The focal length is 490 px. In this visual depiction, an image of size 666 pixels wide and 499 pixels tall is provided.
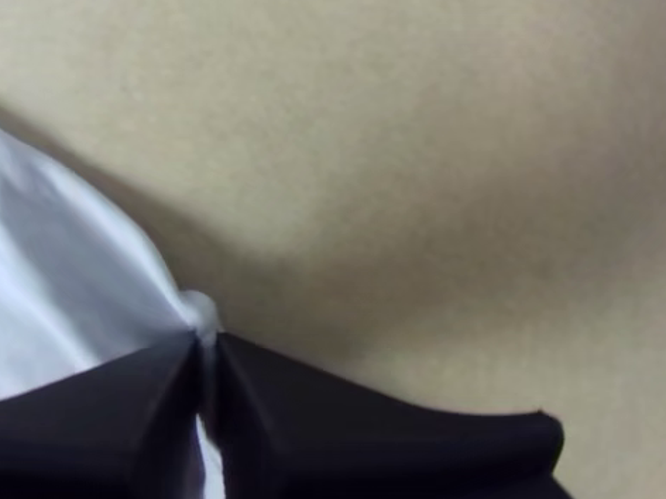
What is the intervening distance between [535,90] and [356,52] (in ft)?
0.174

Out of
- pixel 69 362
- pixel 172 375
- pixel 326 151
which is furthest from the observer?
pixel 326 151

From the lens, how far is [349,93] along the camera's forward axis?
0.115 meters

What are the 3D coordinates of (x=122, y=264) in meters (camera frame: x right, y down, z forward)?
(-0.045, 0.004, 0.097)

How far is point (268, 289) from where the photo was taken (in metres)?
0.115

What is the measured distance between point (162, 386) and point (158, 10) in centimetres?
9.3

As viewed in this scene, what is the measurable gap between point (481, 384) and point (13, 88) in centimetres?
14.8

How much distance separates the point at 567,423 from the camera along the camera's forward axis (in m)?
0.135

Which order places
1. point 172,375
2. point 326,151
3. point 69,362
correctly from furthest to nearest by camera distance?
point 326,151 → point 69,362 → point 172,375

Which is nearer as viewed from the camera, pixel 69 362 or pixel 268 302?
pixel 69 362

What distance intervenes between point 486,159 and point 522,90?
0.078ft

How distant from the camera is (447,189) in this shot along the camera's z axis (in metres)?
0.121

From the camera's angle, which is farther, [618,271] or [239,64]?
[618,271]

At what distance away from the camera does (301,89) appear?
0.113 m

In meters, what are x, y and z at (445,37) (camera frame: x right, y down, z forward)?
(0.032, -0.055, 0.118)

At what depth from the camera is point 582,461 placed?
138mm

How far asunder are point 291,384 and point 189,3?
9.4cm

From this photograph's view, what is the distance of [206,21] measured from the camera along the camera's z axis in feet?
0.352

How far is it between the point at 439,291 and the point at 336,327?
0.028m

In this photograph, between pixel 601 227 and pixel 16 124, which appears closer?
pixel 16 124

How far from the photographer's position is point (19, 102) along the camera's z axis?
3.94 inches

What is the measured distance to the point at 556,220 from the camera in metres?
0.127

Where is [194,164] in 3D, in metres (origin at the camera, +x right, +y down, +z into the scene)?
(-0.032, -0.020, 0.109)
